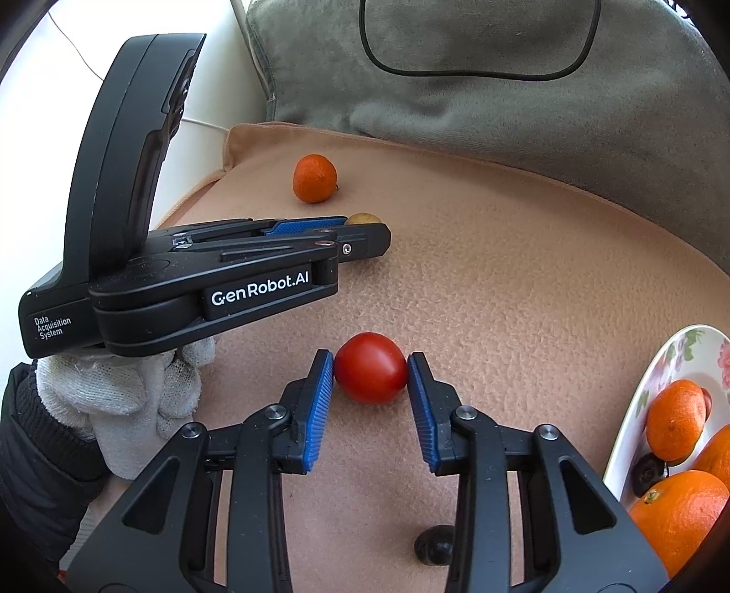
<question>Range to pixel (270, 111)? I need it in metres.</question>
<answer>Approx. 0.275m</answer>
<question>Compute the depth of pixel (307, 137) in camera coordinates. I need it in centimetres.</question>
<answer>Approx. 27.0cm</answer>
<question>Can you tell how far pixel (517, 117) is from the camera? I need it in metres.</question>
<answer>Approx. 0.144m</answer>
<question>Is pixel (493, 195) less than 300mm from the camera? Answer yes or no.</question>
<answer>Yes</answer>
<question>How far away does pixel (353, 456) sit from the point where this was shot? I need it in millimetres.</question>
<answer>Approx. 114mm</answer>
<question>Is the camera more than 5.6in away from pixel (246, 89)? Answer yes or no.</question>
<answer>Yes</answer>
